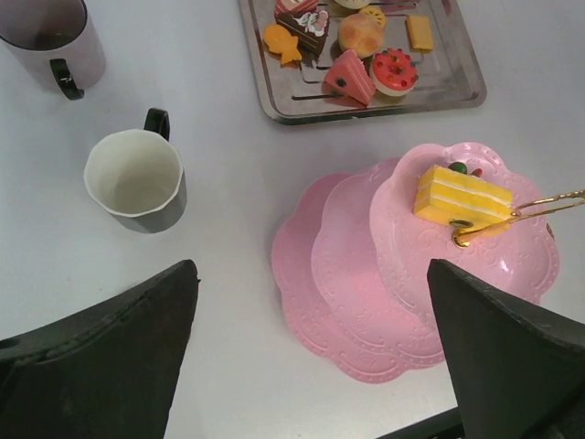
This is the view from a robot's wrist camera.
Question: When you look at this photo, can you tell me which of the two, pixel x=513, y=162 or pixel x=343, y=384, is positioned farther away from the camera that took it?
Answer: I think pixel x=513, y=162.

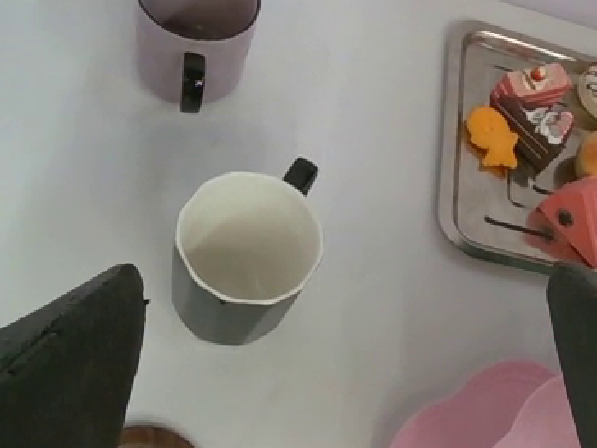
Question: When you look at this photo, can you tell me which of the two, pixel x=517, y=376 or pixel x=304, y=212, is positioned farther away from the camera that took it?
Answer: I think pixel x=517, y=376.

